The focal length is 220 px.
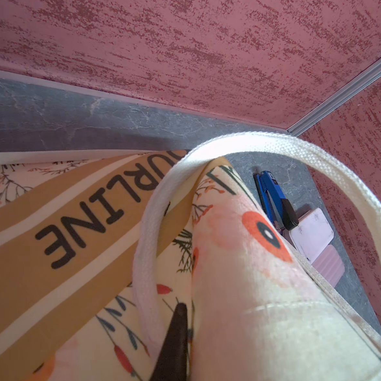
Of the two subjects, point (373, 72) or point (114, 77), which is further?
point (373, 72)

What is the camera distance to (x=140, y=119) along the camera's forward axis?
0.434 metres

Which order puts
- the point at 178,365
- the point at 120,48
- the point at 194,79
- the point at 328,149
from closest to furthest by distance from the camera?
the point at 178,365
the point at 120,48
the point at 194,79
the point at 328,149

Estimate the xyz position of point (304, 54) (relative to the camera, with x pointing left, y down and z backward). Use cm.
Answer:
(-26.4, -29.3, -49.8)

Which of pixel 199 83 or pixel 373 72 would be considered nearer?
pixel 199 83

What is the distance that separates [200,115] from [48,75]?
32.0 cm

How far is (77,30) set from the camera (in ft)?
1.063

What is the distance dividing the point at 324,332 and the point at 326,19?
55.3 cm

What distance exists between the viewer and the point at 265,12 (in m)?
0.379

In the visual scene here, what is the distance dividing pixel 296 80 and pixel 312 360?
65.1 centimetres

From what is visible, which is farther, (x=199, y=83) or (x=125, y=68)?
(x=199, y=83)

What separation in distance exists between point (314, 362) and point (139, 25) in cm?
41.6

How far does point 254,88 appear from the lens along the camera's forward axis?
0.553 meters

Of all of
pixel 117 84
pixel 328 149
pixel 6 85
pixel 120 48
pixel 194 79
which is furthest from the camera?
pixel 328 149

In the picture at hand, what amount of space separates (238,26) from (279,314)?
17.63 inches

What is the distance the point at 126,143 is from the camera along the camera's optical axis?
1.293 ft

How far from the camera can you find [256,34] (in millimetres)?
411

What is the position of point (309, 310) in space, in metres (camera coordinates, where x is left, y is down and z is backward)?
(-0.042, 0.040, -0.077)

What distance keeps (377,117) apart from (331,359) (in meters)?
0.817

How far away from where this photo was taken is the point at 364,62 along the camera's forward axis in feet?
1.973

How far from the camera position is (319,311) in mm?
77

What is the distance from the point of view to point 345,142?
2.343 ft

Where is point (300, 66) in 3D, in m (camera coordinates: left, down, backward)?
(-0.271, -0.285, -0.531)
